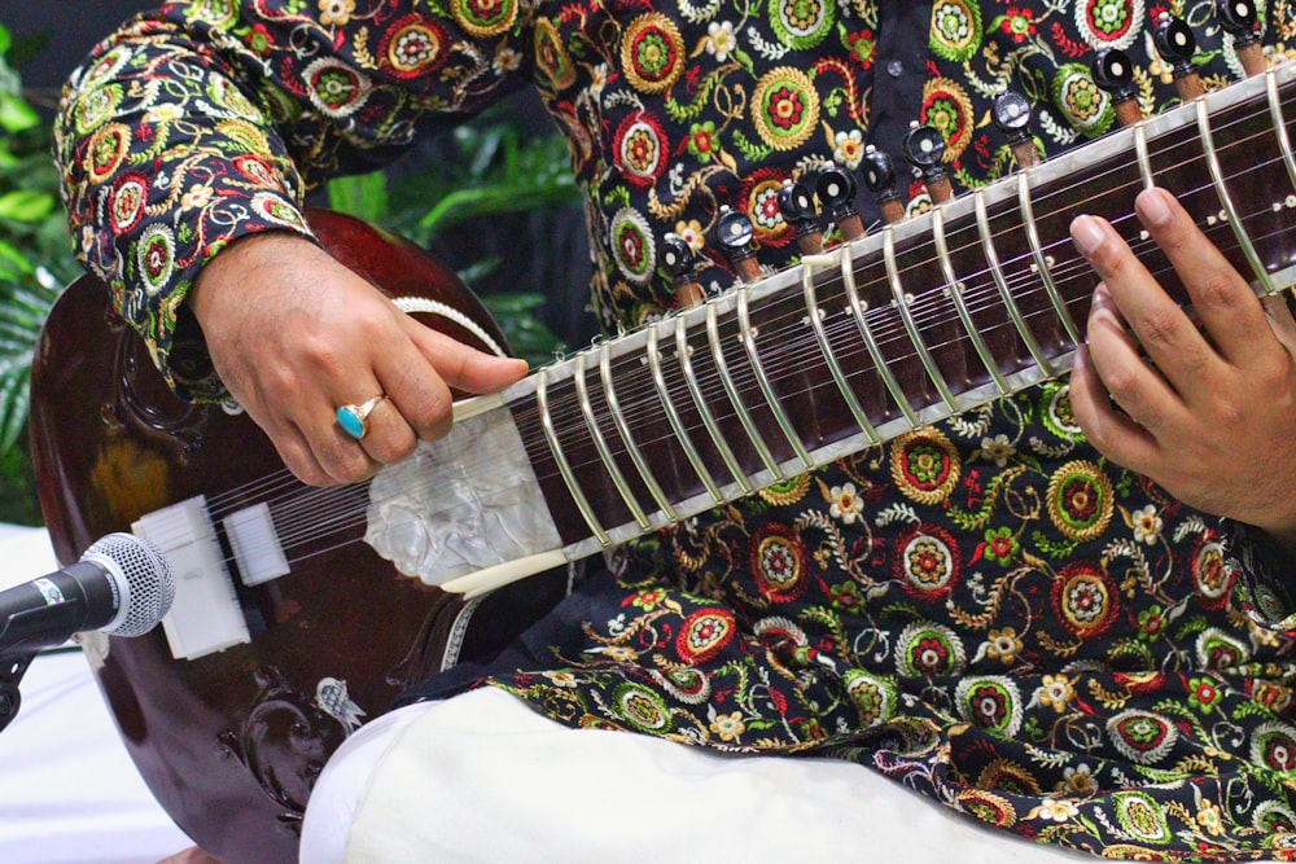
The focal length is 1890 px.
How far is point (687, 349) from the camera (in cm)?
95.2
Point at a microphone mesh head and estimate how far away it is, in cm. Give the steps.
Position in the image: (136, 580)
Edges: (118, 533), (153, 627)
Apparent size = sqrt((153 - 118)^2 + (627 - 533)^2) = 100 px
True size ≈ 5.1 cm
Depth = focal length * true size / apparent size = 1890 * 5.1 / 100 = 96.4 cm
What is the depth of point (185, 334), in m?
1.04
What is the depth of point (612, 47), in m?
1.05
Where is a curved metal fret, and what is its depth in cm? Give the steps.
Position in the image: (1229, 200)
Edges: (1198, 101), (1265, 293)
Apparent size = sqrt((1265 - 1198)^2 + (293 - 101)^2) = 203 px
True size ≈ 8.8 cm
Depth = focal length * true size / apparent size = 1890 * 8.8 / 203 = 81.9 cm
